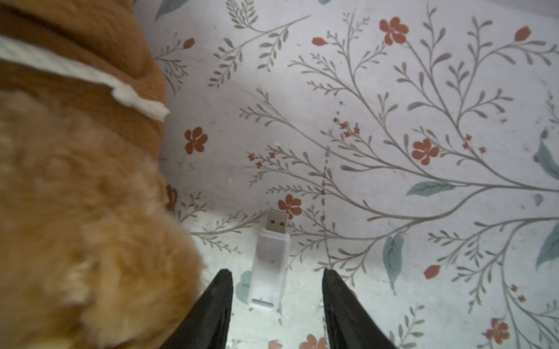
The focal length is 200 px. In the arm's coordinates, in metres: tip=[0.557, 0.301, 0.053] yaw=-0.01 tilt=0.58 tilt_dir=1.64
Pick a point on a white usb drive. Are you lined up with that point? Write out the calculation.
White usb drive: pixel (271, 262)
Going straight down, the gripper lands at: (280, 263)
Error right in the picture ≈ -0.006 m
Error up in the picture ≈ 0.000 m
Picture right, in the arm's axes = (cos(yaw), sin(yaw)) = (cos(-0.01), sin(-0.01)) = (1.000, -0.010)
Picture up, in the arm's axes = (-sin(yaw), cos(yaw)) = (0.010, 1.000)
Move = error right × picture right + error up × picture up = -0.006 × (1.000, -0.010) + 0.000 × (0.010, 1.000) = (-0.006, 0.000) m
Goal = tip + move = (0.557, 0.301) + (-0.006, 0.000) = (0.551, 0.301) m
Distance to move = √((-0.006)² + 0.000²) = 0.006 m
Lined up (within 0.02 m)? 0.006 < 0.02, so yes
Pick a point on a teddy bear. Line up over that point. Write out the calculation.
Teddy bear: pixel (76, 211)
Going straight down, the gripper lands at: (280, 263)
Error right in the picture ≈ -0.051 m
Error up in the picture ≈ 0.034 m
Picture right, in the arm's axes = (cos(yaw), sin(yaw)) = (cos(-0.01), sin(-0.01)) = (1.000, -0.010)
Picture up, in the arm's axes = (-sin(yaw), cos(yaw)) = (0.010, 1.000)
Move = error right × picture right + error up × picture up = -0.051 × (1.000, -0.010) + 0.034 × (0.010, 1.000) = (-0.051, 0.035) m
Goal = tip + move = (0.557, 0.301) + (-0.051, 0.035) = (0.506, 0.336) m
Distance to move = √((-0.051)² + 0.035²) = 0.062 m
Lined up before the move (within 0.02 m)? 0.062 ≥ 0.02, so no
